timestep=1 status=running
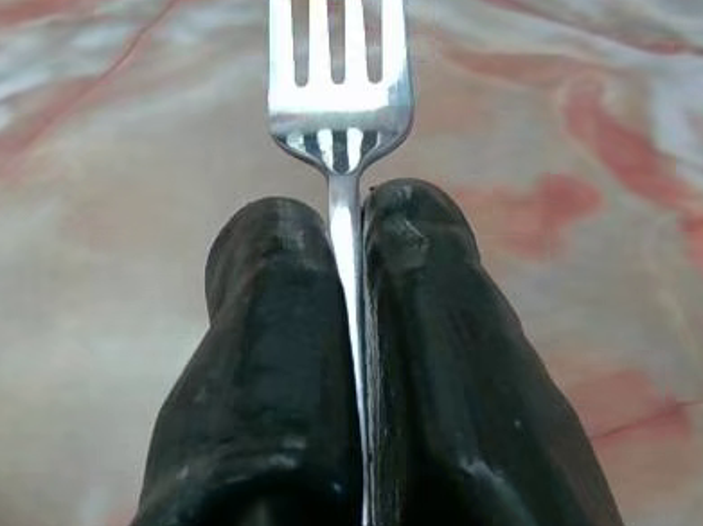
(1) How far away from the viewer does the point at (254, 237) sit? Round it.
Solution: roughly 9 centimeters
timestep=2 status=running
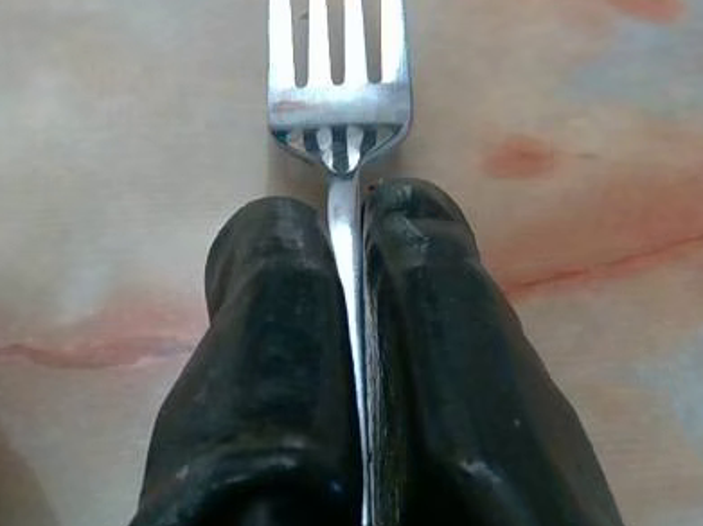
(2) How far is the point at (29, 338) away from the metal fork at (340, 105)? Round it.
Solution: roughly 6 centimeters
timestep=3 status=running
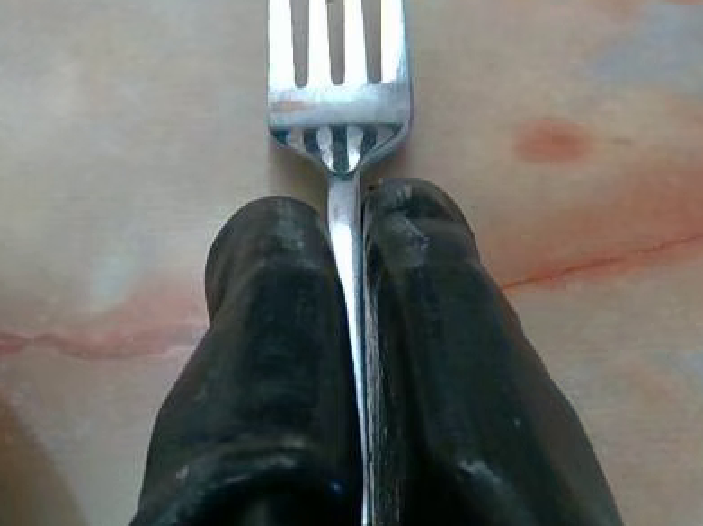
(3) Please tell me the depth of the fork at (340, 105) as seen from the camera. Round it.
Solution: roughly 13 centimeters
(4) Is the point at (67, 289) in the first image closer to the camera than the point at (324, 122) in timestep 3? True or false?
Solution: false
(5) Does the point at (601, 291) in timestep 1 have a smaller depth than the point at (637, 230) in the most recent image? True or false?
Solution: false
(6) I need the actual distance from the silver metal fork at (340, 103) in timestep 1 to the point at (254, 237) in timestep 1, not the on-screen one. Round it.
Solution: roughly 4 centimeters
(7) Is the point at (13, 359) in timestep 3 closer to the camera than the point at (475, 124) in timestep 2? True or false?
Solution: true
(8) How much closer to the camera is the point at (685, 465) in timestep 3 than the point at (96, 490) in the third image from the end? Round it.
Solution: 4 centimeters
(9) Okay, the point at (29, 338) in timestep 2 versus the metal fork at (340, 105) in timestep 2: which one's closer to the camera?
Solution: the point at (29, 338) in timestep 2
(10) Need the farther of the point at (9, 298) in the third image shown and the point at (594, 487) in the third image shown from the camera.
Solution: the point at (9, 298) in the third image shown
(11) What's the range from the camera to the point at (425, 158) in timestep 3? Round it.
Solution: roughly 12 centimeters
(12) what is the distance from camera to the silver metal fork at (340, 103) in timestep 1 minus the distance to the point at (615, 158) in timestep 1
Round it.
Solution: roughly -11 centimeters
